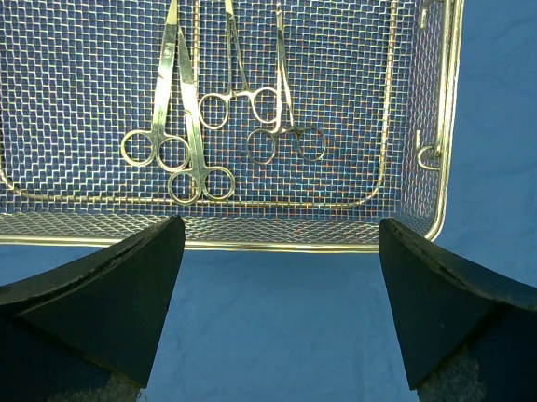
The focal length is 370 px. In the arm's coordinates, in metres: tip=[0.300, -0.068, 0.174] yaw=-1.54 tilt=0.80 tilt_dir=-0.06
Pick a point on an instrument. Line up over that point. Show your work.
Instrument: at (282, 85)
Spot straight below the gripper: (272, 186)
Error right in the image ≈ 0.008 m
Error up in the image ≈ 0.081 m
Image right, in the arm's axes = (cos(yaw), sin(yaw)) = (cos(-1.54), sin(-1.54)) = (0.031, -1.000)
Image up, in the arm's axes = (-sin(yaw), cos(yaw)) = (1.000, 0.031)
Move = error right * image right + error up * image up = 0.008 * (0.031, -1.000) + 0.081 * (1.000, 0.031) = (0.081, -0.005) m
Target = tip + move = (0.300, -0.068) + (0.081, -0.005) = (0.381, -0.073) m
Distance to move = sqrt(0.081^2 + (-0.005)^2) = 0.081 m
Lined up already (within 0.02 m)? 0.081 >= 0.02, so no
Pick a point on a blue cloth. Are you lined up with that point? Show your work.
Blue cloth: at (264, 327)
Spot straight below the gripper: (272, 186)
Error right in the image ≈ -0.006 m
Error up in the image ≈ -0.123 m
Image right, in the arm's axes = (cos(yaw), sin(yaw)) = (cos(-1.54), sin(-1.54)) = (0.031, -1.000)
Image up, in the arm's axes = (-sin(yaw), cos(yaw)) = (1.000, 0.031)
Move = error right * image right + error up * image up = -0.006 * (0.031, -1.000) + (-0.123) * (1.000, 0.031) = (-0.123, 0.002) m
Target = tip + move = (0.300, -0.068) + (-0.123, 0.002) = (0.177, -0.066) m
Distance to move = sqrt((-0.123)^2 + 0.002^2) = 0.123 m
Lined up (within 0.02 m)? 0.123 >= 0.02, so no
